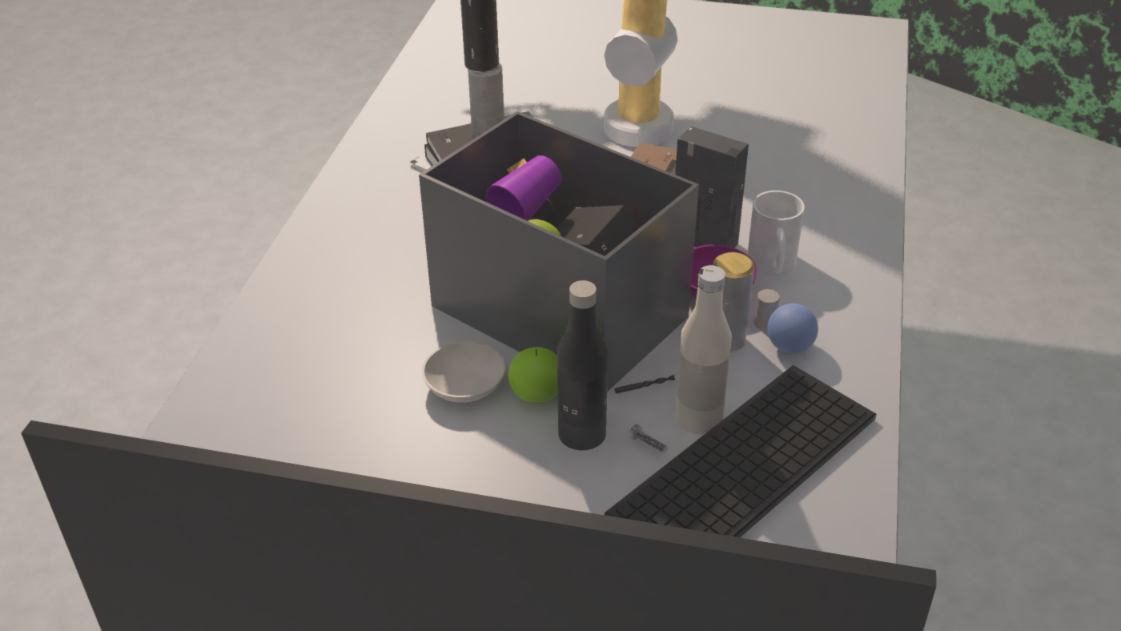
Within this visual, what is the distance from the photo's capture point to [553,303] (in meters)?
1.565

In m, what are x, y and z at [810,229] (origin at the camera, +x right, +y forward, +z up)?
(0.379, 1.875, 0.130)

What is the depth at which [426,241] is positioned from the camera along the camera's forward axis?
5.474ft

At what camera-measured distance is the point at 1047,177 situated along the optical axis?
11.608 feet

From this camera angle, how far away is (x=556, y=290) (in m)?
1.546

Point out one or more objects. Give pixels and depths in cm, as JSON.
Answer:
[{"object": "can", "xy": [485, 100], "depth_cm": 190.3}, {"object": "bottle", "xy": [582, 373], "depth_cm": 144.3}]

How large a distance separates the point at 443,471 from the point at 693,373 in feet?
1.060

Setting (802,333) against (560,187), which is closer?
(802,333)

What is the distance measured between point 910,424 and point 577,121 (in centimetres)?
115.9

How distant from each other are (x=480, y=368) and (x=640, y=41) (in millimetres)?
627

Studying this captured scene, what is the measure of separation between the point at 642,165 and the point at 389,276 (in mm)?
421

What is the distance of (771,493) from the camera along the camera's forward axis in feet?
4.752

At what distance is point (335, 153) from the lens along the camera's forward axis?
6.724 feet

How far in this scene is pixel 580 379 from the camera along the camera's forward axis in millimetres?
1449

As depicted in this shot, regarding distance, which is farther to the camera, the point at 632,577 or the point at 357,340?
the point at 357,340

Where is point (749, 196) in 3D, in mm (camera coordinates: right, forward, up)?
(297, 1944, 186)

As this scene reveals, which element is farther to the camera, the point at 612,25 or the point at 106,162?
the point at 106,162

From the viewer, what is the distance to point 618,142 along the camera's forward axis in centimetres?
205.7
